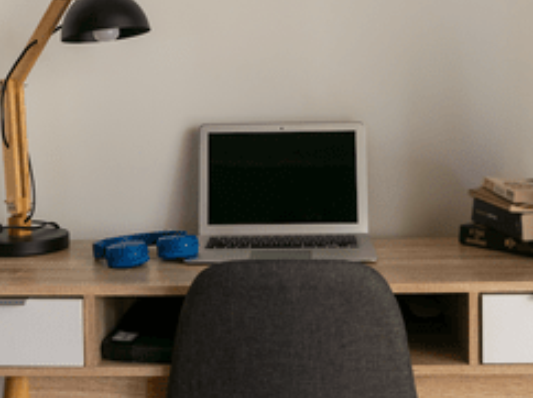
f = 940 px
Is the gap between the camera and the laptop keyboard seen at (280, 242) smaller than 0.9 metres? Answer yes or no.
no
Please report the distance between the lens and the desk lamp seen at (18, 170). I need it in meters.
1.76 metres
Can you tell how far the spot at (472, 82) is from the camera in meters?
1.91 metres
